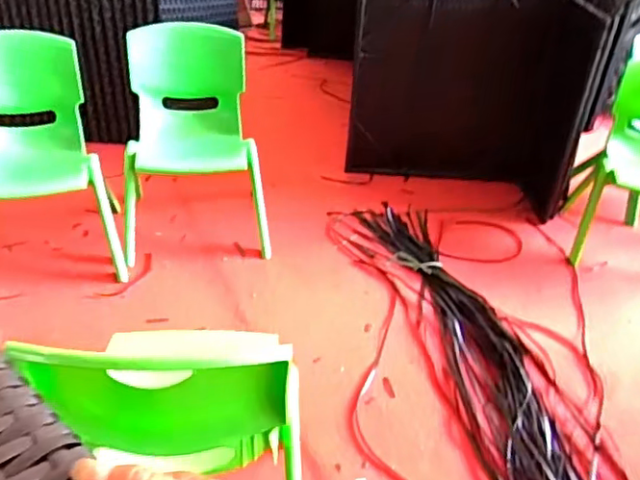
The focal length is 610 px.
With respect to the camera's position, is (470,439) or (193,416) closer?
(193,416)

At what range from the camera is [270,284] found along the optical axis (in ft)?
4.926

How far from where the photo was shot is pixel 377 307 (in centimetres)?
144.4

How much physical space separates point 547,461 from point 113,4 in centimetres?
171.7

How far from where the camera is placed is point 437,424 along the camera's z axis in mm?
1165

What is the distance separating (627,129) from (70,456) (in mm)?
1756

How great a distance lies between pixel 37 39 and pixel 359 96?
2.905ft

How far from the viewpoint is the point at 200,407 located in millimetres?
703

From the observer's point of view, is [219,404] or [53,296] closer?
[219,404]

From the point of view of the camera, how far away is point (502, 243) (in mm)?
1698

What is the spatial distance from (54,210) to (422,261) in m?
1.027

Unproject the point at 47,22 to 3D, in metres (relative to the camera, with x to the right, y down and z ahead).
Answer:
(-0.852, -0.681, 1.914)

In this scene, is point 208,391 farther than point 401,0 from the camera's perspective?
No

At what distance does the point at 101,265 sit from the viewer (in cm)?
158.8

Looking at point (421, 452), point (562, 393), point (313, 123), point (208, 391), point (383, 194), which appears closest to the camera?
point (208, 391)

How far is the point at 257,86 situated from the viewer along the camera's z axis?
8.481 feet

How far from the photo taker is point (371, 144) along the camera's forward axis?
1.916 metres

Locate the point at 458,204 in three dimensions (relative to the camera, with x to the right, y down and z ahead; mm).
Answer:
(430, -110, 1875)

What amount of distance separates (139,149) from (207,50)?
0.314 metres

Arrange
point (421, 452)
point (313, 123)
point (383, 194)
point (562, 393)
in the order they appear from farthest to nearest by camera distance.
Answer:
point (313, 123) > point (383, 194) > point (562, 393) > point (421, 452)

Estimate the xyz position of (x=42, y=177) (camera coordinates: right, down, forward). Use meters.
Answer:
(-0.638, -0.144, 1.409)

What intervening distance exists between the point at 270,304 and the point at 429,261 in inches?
17.17

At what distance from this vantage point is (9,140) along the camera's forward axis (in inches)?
56.14
